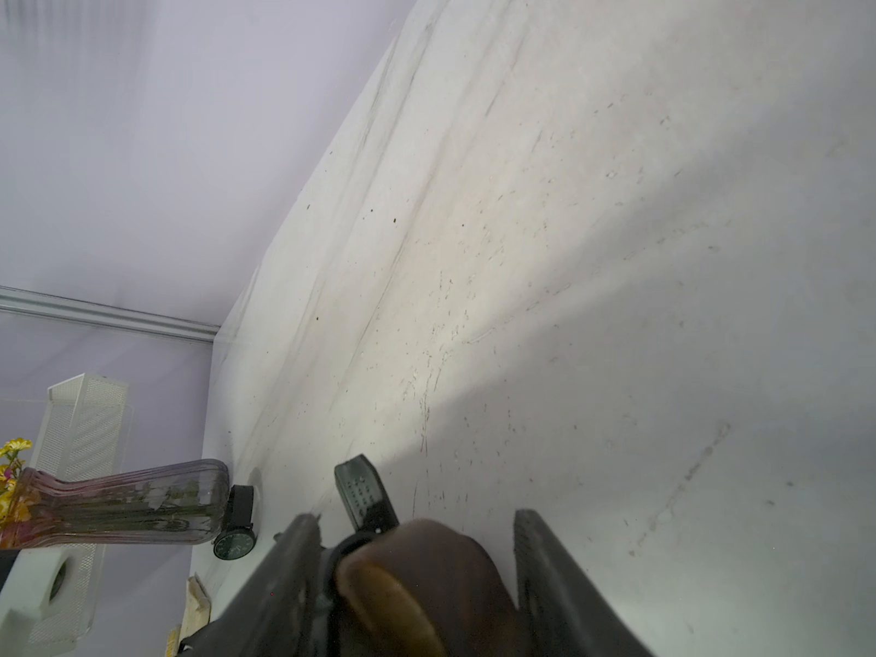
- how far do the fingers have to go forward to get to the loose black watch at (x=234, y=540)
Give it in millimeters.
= 191
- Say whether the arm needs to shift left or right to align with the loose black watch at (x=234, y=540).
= left
